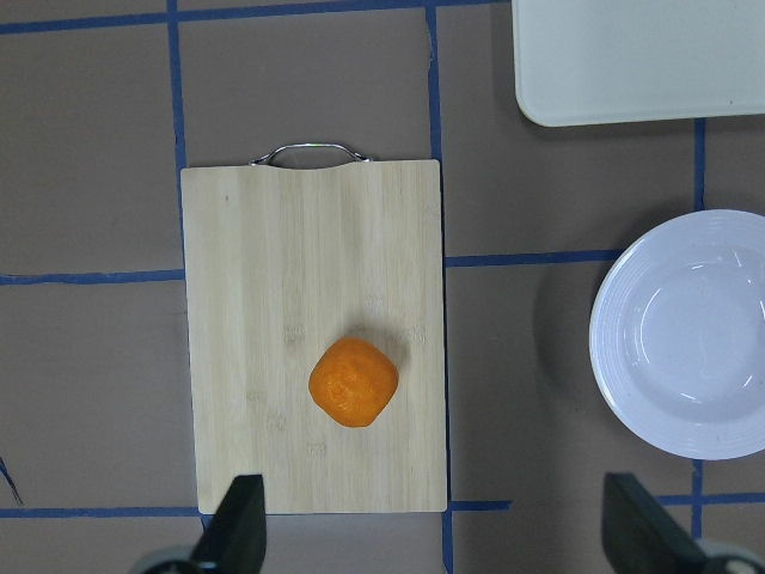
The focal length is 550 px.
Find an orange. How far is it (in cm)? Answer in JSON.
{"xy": [354, 379], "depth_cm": 46.3}
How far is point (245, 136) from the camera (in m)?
0.519
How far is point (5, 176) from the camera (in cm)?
53.1
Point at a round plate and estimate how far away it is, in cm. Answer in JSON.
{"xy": [678, 311], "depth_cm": 51.5}
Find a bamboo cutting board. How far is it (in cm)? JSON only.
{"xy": [306, 257], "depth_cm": 52.1}
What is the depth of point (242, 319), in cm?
52.8
